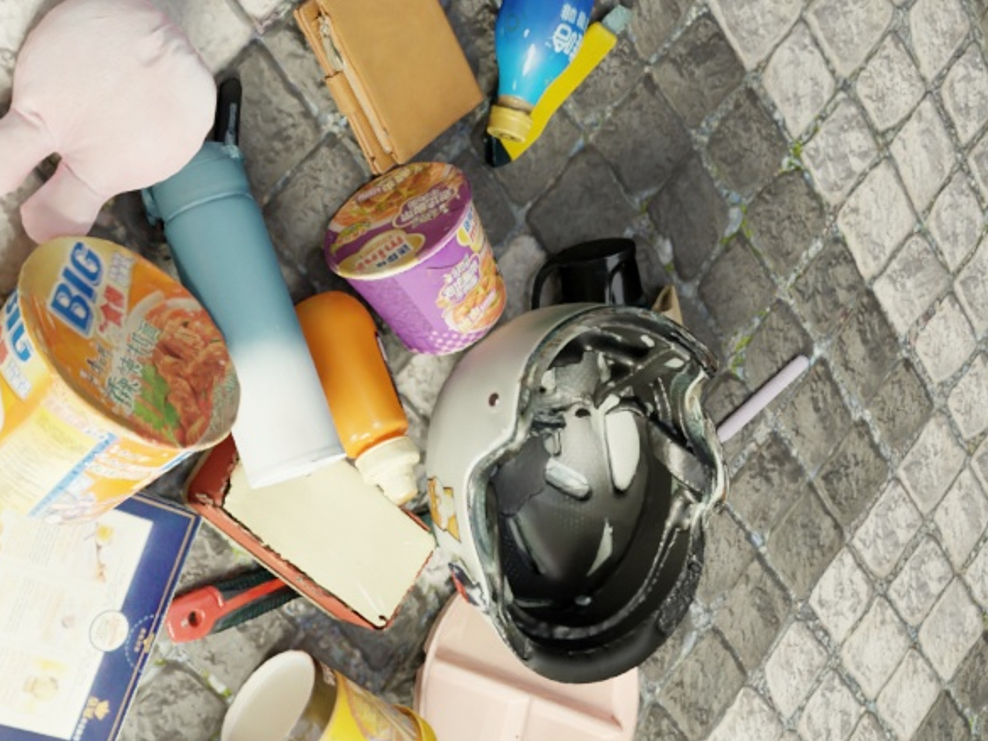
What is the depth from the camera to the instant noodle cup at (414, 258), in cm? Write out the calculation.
Edges: (385, 172), (450, 354)
Real span across the line of sight ≈ 13.3 cm
Apparent span = √((450 − 385)² + (354 − 172)²) = 193 px
Focal length ≈ 1550 px
Depth = focal length × real span / apparent span = 1550 × 13.3 / 193 = 106.8 cm
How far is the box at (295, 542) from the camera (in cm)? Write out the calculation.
Edges: (214, 447), (405, 598)
Real span across the line of sight ≈ 16.6 cm
Apparent span = √((405 − 214)² + (598 − 447)²) = 243 px
Depth = focal length × real span / apparent span = 1550 × 16.6 / 243 = 105.9 cm
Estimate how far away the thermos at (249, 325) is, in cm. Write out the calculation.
Edges: (188, 163), (299, 478)
Real span across the line of sight ≈ 20.9 cm
Apparent span = √((299 − 188)² + (478 − 163)²) = 334 px
Depth = focal length × real span / apparent span = 1550 × 20.9 / 334 = 97.0 cm
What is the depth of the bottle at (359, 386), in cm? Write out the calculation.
Edges: (325, 292), (401, 507)
Real span across the line of sight ≈ 15.3 cm
Apparent span = √((401 − 325)² + (507 − 292)²) = 228 px
Depth = focal length × real span / apparent span = 1550 × 15.3 / 228 = 104.0 cm
